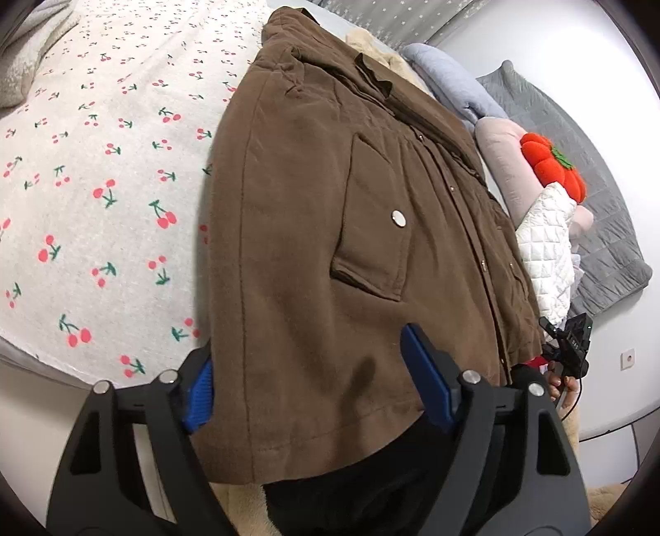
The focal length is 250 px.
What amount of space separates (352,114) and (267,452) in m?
0.276

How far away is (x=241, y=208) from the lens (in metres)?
0.115

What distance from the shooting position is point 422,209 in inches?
8.47

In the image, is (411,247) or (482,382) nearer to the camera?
(482,382)

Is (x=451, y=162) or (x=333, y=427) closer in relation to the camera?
(x=333, y=427)

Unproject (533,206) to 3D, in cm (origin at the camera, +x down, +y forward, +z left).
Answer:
(-19.2, 58.0, -64.8)

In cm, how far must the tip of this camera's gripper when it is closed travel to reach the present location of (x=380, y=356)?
3.3

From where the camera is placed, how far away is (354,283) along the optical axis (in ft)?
0.465

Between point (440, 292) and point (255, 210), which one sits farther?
point (440, 292)

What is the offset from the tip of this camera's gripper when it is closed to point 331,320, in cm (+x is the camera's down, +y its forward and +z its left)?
(-0.9, -0.9, -0.2)

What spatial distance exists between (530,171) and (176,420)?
1024mm

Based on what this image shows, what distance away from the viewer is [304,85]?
209 mm

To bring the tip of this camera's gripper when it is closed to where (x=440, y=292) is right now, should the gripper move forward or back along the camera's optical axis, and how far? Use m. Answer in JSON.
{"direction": "forward", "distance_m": 0.053}

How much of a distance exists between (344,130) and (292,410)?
8.37 inches

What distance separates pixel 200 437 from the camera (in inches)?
2.74

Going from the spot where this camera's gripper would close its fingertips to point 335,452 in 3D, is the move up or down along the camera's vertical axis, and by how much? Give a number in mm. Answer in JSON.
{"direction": "down", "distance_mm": 53}

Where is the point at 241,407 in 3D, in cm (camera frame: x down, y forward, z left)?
(5.3, 8.2, 3.2)

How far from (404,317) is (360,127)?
180 mm

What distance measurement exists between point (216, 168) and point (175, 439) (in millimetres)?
119

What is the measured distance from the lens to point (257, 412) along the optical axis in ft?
0.279

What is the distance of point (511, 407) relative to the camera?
0.193 feet

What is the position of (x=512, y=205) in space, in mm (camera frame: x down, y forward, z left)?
(-212, 672, -629)

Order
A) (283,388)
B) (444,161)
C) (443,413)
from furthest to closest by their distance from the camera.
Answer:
1. (444,161)
2. (283,388)
3. (443,413)

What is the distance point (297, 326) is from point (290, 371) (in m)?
0.021

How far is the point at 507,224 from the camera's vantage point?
14.86 inches

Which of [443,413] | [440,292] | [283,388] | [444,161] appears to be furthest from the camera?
[444,161]

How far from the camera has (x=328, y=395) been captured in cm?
10.9
